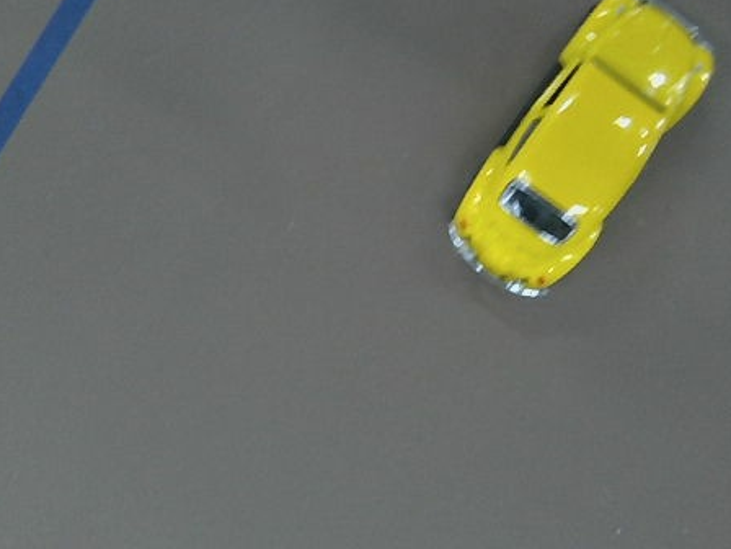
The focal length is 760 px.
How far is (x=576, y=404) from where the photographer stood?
274 millimetres

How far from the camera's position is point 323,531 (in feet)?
0.897

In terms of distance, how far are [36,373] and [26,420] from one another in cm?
1.7

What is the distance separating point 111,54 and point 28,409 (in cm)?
13.4

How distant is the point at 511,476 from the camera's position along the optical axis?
27.3 cm

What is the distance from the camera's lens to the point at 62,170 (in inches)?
11.12

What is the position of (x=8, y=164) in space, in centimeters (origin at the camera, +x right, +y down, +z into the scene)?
(-13.2, -4.1, 28.3)

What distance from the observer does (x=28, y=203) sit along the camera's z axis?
0.924 ft

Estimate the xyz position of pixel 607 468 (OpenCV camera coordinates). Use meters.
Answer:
(0.087, 0.070, 0.272)

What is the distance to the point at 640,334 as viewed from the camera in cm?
27.5

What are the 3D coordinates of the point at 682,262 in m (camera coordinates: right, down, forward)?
(0.117, -0.005, 0.277)

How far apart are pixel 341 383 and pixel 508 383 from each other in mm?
61

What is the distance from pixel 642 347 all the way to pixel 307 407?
0.124m

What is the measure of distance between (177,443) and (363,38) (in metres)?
0.166

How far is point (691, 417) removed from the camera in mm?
273

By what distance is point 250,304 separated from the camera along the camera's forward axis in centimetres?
27.8

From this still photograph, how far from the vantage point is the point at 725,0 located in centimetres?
28.6

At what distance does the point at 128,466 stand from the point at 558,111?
7.85 inches
